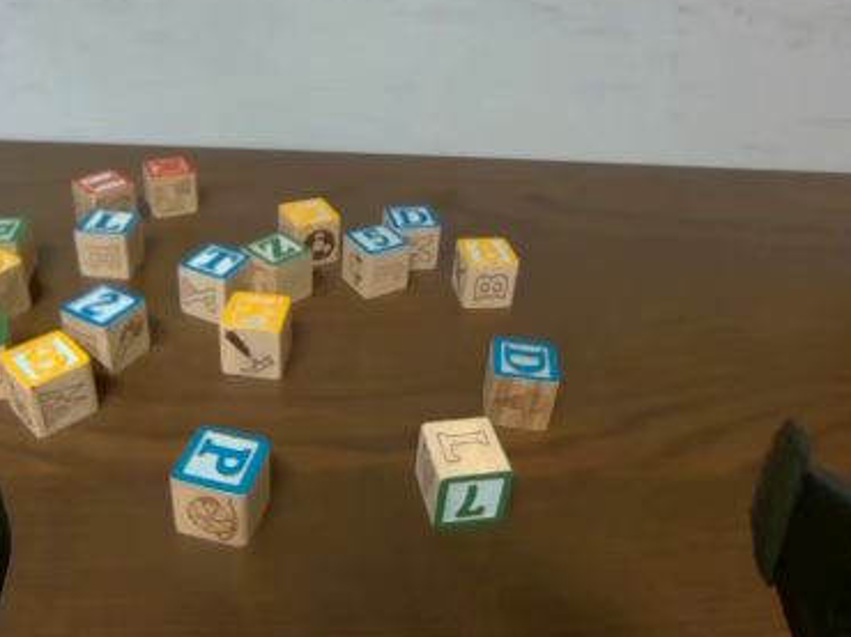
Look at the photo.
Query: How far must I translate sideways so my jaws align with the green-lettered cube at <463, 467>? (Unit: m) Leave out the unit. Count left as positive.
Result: -0.032
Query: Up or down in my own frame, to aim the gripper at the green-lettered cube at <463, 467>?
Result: down
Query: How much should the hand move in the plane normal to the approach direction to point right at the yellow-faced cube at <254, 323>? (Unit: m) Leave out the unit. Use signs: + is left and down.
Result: [0.060, 0.102]
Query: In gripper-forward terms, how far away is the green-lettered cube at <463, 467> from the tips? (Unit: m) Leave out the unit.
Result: 0.157
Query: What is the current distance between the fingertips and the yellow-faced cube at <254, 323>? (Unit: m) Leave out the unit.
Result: 0.269
